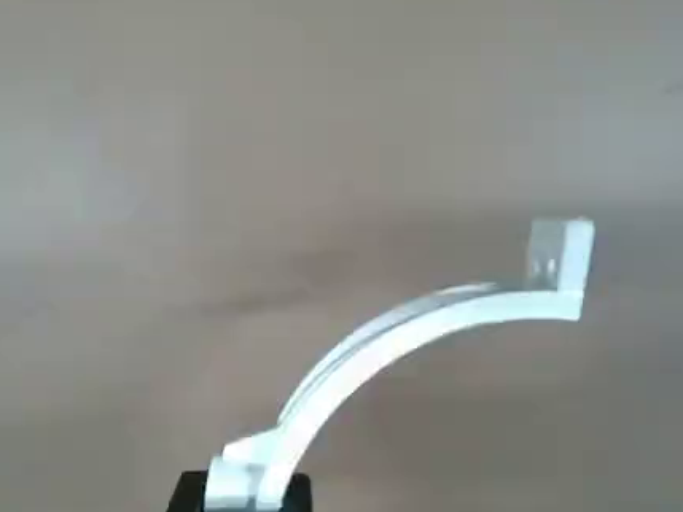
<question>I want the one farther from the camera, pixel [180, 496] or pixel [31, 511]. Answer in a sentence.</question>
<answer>In terms of distance to the camera, between pixel [180, 496] and pixel [31, 511] the larger belongs to pixel [31, 511].</answer>
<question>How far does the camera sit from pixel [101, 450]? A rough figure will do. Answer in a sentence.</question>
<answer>The scene depth at pixel [101, 450] is 247mm.</answer>
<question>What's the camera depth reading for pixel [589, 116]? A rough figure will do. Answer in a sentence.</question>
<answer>The distance between the camera and pixel [589, 116] comes out to 251mm.</answer>
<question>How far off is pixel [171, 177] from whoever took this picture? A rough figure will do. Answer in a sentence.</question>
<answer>From where the picture was taken, pixel [171, 177] is about 242mm away.</answer>
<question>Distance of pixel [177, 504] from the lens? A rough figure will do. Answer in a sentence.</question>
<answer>From the viewpoint of this photo, pixel [177, 504] is 124mm away.</answer>
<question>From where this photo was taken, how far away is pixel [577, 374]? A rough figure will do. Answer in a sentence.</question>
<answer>The distance between the camera and pixel [577, 374] comes out to 257mm.</answer>
